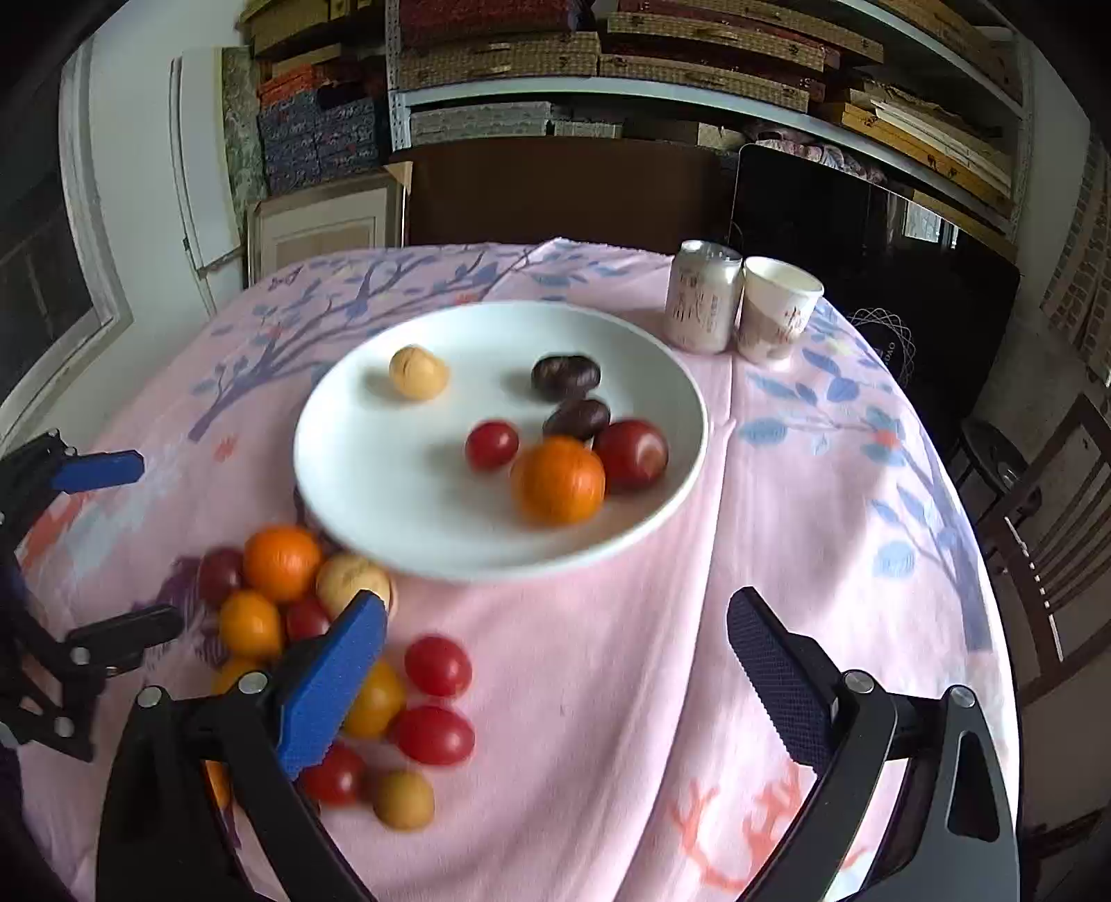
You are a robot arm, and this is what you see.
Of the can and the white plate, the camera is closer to the white plate.
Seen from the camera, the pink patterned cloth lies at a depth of 24.5 centimetres.
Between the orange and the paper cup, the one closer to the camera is the orange.
